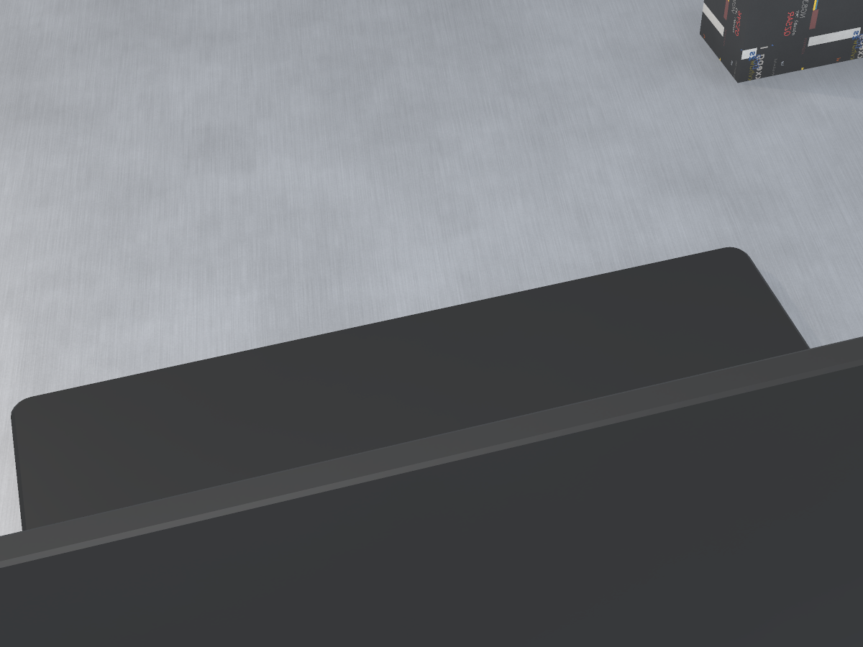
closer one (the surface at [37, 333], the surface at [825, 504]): The surface at [825, 504]
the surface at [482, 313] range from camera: 0.649 m
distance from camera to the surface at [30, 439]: 0.602 m
